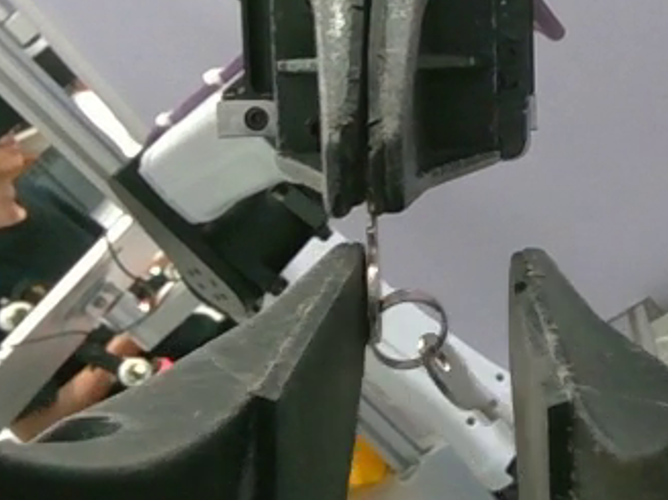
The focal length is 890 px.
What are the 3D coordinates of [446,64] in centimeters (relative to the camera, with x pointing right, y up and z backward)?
(2.6, 4.2, -19.9)

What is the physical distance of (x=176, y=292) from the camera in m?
1.051

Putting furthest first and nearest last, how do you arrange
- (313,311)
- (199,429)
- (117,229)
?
1. (117,229)
2. (313,311)
3. (199,429)

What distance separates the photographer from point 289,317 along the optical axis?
110 millimetres

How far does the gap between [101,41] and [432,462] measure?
1.742ft

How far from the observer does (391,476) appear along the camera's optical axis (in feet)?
3.211

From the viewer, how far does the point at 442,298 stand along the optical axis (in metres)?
0.888

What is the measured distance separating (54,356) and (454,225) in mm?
502

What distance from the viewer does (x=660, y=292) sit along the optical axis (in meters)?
0.841

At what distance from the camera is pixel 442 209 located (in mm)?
839

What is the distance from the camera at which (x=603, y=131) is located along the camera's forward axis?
772 millimetres

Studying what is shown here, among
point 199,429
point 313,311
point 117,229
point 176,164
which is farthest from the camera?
point 117,229

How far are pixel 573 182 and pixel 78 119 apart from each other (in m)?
0.451

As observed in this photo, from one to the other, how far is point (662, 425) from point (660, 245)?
79.8 cm

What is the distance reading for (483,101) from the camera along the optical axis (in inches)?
8.00

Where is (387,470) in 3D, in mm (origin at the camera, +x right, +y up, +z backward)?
(61, -234, -983)

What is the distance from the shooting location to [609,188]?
79.9 cm

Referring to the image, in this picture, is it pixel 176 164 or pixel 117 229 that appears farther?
pixel 117 229

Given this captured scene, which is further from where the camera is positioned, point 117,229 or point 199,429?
point 117,229

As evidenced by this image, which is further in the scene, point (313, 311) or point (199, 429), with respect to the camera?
point (313, 311)

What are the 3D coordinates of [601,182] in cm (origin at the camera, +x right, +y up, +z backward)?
(24.9, 6.2, -79.7)

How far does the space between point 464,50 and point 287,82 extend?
43 millimetres

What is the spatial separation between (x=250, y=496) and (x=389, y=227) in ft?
2.597
